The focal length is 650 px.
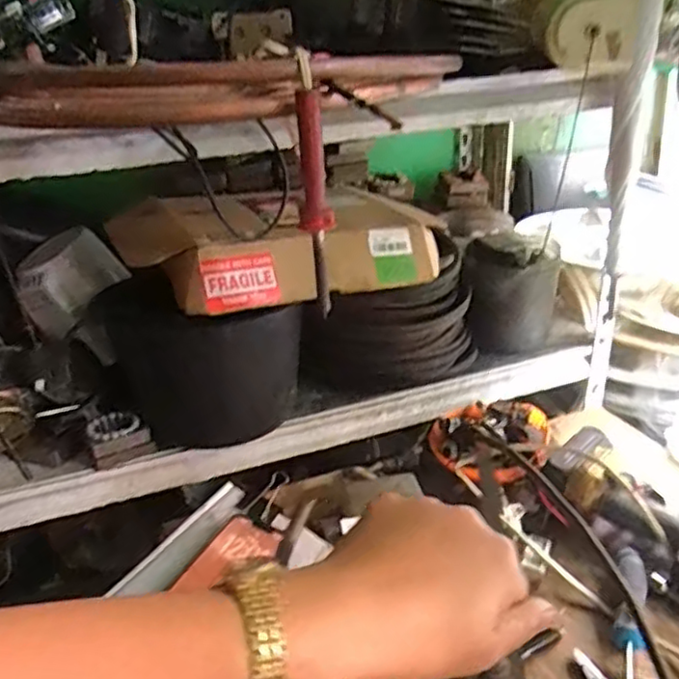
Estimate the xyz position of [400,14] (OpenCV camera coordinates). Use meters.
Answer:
(0.071, -0.374, 0.749)

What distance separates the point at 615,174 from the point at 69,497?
2.477 ft

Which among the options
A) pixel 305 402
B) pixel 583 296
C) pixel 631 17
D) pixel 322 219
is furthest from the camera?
pixel 583 296

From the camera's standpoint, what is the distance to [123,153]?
626mm

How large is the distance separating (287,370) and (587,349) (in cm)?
46.5

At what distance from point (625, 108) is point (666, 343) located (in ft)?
1.338

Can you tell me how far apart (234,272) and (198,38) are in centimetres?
28.8

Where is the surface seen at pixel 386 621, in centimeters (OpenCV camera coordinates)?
(1.9, 11.3, 26.2)

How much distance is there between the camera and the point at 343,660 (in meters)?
0.253

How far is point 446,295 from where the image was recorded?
0.885 m

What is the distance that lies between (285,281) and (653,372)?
2.165 feet

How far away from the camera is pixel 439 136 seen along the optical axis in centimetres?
116.8

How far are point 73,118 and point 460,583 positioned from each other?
1.550ft

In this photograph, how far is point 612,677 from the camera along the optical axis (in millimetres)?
592

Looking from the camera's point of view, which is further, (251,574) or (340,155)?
(340,155)

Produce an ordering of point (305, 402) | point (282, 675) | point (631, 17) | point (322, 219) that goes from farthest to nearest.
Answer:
1. point (305, 402)
2. point (631, 17)
3. point (322, 219)
4. point (282, 675)

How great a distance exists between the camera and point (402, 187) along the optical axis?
110.5cm

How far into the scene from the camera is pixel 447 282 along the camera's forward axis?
0.874 metres

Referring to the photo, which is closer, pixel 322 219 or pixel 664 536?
pixel 322 219

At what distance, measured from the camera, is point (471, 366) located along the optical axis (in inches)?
36.19

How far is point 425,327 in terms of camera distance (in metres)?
0.843

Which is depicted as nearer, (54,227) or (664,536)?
(664,536)

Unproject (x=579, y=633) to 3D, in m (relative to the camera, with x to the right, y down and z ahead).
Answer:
(0.233, 0.286, 0.633)
